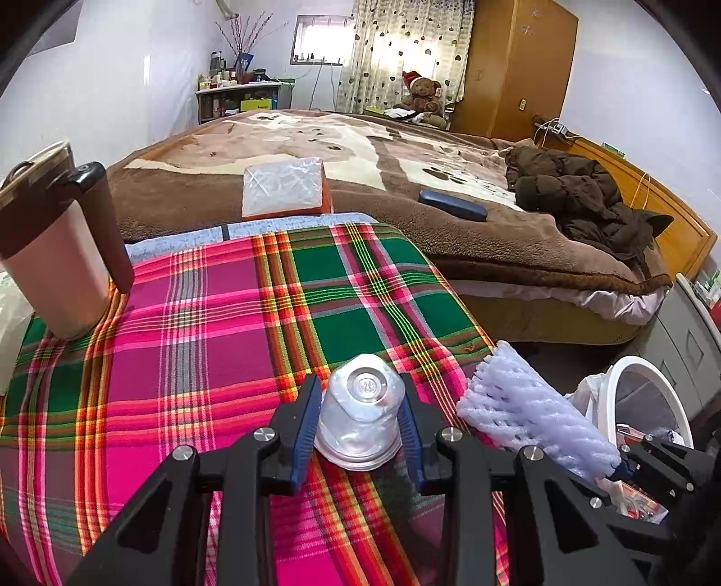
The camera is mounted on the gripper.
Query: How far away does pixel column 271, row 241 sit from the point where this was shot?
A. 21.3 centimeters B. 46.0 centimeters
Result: A. 21.3 centimeters
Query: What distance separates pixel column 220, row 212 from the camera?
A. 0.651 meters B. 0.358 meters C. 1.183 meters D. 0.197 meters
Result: B. 0.358 meters
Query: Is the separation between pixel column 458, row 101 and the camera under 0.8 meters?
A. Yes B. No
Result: B. No
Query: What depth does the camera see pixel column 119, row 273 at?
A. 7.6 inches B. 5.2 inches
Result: B. 5.2 inches
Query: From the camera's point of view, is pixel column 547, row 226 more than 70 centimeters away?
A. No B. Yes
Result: A. No
